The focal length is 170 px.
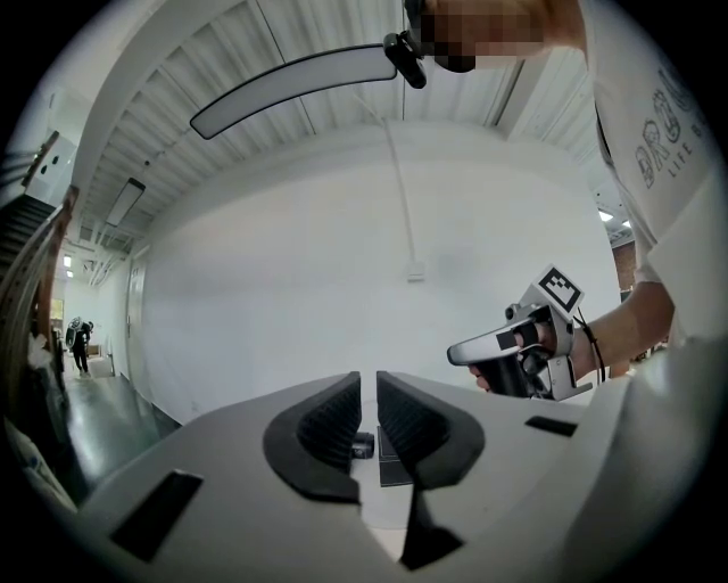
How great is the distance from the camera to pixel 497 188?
2.746 feet

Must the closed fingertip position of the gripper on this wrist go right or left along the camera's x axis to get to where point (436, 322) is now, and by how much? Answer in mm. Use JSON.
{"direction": "right", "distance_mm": 331}

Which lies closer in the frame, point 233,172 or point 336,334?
point 336,334

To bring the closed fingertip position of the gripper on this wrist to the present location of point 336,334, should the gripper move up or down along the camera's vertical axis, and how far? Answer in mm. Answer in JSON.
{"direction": "down", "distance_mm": 171}

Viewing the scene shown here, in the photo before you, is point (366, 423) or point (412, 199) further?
point (412, 199)

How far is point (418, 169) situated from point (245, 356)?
1.586 m

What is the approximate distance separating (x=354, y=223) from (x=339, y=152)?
62.9 centimetres

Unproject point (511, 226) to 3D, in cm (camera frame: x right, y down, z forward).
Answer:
(85.6, -37.4, 79.6)

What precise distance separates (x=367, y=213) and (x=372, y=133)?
0.732 metres

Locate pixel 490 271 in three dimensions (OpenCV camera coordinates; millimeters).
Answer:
(655, -94, 780)

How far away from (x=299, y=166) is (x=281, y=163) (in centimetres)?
20.4

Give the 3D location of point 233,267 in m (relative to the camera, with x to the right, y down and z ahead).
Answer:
(-0.897, -0.154, 0.997)

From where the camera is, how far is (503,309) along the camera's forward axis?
0.743m

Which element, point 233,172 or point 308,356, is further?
point 233,172

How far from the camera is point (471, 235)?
32.30 inches

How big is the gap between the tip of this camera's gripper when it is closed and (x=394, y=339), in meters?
0.724

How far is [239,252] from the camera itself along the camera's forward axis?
3.302ft

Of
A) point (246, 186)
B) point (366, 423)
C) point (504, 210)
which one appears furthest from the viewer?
point (246, 186)

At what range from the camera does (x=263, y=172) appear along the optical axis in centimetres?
109.7

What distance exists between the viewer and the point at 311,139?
3.552 ft

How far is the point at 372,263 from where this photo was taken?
0.867 metres

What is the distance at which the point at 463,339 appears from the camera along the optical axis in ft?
2.464

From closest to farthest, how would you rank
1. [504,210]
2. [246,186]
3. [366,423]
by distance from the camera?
[366,423]
[504,210]
[246,186]

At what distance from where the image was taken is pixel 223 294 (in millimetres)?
980

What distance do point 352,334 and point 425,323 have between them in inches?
14.27

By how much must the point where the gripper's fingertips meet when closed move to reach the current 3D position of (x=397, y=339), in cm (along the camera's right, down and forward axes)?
(14.5, 18.8, 68.5)

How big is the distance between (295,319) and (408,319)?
59.4 centimetres
